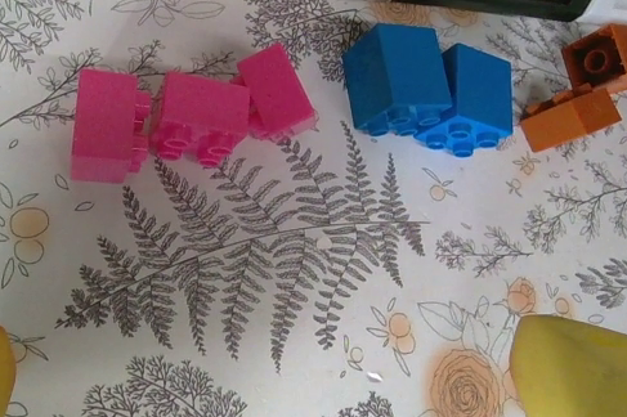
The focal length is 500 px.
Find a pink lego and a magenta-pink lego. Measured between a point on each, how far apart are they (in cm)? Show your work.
Pink lego: at (111, 110), depth ≈ 16.7 cm
Magenta-pink lego: at (282, 113), depth ≈ 18.9 cm
Offset across the image ≈ 5.8 cm
Depth offset = 18.9 − 16.7 = 2.2 cm
Total distance = √(offset across the image² + depth offset²) = √(5.8² + 2.2²) = 6.2 cm
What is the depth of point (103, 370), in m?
0.173
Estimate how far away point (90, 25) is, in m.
0.206
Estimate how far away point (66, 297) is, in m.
0.175
